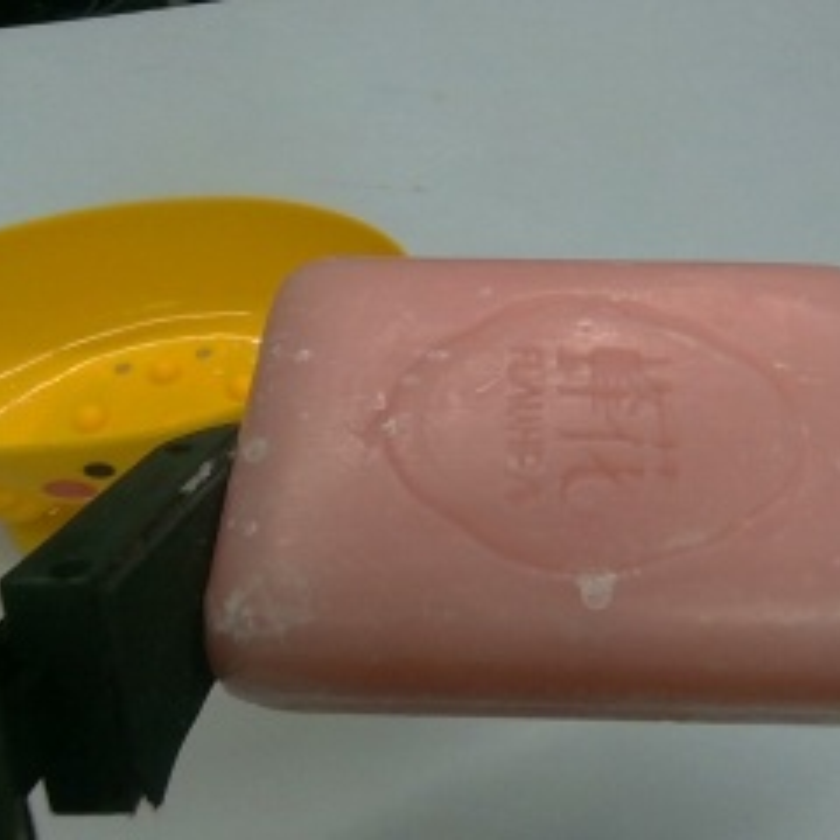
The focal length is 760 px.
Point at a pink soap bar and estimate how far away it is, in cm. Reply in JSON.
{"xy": [589, 505], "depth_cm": 7.5}
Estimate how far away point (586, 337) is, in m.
0.084
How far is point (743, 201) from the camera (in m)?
0.307
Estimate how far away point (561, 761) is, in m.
0.170
